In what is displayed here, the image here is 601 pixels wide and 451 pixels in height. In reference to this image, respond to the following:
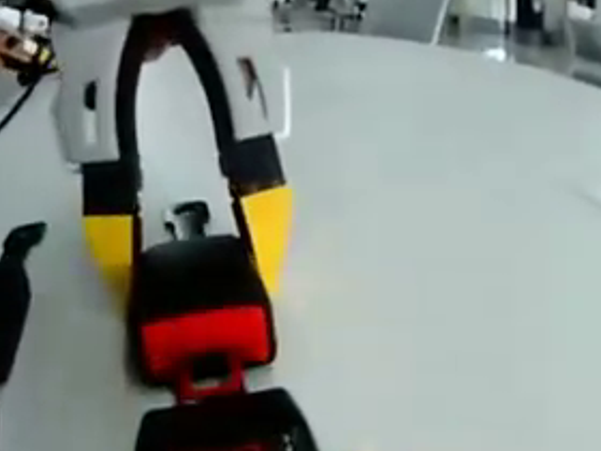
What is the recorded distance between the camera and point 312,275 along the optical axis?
8.52 inches

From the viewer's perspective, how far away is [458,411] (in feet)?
0.466

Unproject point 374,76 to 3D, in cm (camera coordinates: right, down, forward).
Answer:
(12.6, -24.2, 70.6)

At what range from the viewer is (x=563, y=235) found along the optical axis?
0.249 meters

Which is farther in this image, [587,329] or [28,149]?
[28,149]

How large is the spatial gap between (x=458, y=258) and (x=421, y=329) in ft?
0.206

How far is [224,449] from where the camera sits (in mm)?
100

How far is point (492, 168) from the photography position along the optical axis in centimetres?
34.3

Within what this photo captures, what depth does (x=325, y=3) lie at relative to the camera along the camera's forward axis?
5622mm

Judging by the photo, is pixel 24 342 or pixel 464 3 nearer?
pixel 24 342

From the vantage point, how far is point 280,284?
8.27 inches

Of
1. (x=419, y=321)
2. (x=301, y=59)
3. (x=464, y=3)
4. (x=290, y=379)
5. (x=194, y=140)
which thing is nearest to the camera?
(x=290, y=379)

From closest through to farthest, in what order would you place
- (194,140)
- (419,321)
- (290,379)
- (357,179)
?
(290,379) → (419,321) → (357,179) → (194,140)

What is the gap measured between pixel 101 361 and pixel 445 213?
0.212 m

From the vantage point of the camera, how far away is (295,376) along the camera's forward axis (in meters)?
0.159

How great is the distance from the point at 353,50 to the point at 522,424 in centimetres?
100.6

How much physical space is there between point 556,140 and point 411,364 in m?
0.383

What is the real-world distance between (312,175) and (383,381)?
19.6 centimetres

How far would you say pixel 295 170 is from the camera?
336 mm

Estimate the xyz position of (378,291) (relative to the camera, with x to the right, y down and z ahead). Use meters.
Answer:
(0.036, 0.029, 0.204)

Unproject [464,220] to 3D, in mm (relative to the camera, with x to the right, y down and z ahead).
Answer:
(101, -5, 266)

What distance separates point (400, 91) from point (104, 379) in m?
0.552

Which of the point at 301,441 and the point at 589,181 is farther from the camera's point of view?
the point at 589,181
